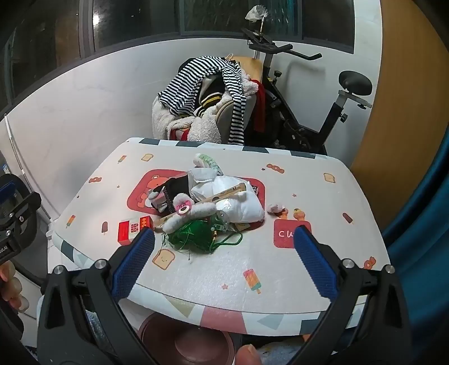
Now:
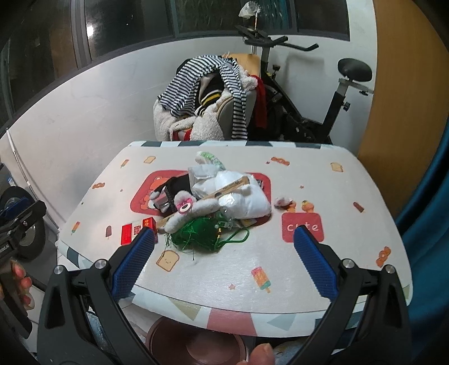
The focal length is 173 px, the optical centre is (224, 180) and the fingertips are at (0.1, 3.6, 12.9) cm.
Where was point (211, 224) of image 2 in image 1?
[207, 227]
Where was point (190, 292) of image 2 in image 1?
[186, 290]
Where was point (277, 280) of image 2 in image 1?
[267, 282]
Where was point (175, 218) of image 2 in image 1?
[174, 219]
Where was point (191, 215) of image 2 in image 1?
[189, 217]
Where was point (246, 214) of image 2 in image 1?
[241, 219]
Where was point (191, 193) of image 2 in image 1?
[190, 195]
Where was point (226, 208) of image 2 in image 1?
[223, 213]
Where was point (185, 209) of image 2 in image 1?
[184, 211]
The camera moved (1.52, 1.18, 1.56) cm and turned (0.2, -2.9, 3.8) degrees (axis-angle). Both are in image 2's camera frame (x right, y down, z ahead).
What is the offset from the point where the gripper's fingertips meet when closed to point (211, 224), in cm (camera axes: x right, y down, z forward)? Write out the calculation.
In image 1: (207, 227)
Lens distortion: small
Without the rotation = (207, 227) rotated by (-0.2, 2.9, -3.8) degrees = (219, 228)
Disparity in x = 219 − 211 = 8 px, too small to triangulate
Estimated depth ≈ 30.8 cm
Right of the camera ≈ -2.4 cm
Down from the camera ≈ 8.1 cm
Offset = (right, down, depth) − fingertips = (-2.4, 8.1, 30.8) − (0.1, 3.6, 12.9) = (-2.5, 4.5, 17.9) cm
Would closing now pinch that exact spot? no
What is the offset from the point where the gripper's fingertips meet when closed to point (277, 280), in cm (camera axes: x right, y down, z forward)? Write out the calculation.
In image 1: (267, 282)
Lens distortion: too large to triangulate
Estimated depth ≈ 26.1 cm
Right of the camera ≈ 9.4 cm
Down from the camera ≈ 18.0 cm
Offset = (right, down, depth) − fingertips = (9.4, 18.0, 26.1) − (0.1, 3.6, 12.9) = (9.3, 14.4, 13.2) cm
Would closing now pinch that exact spot? no
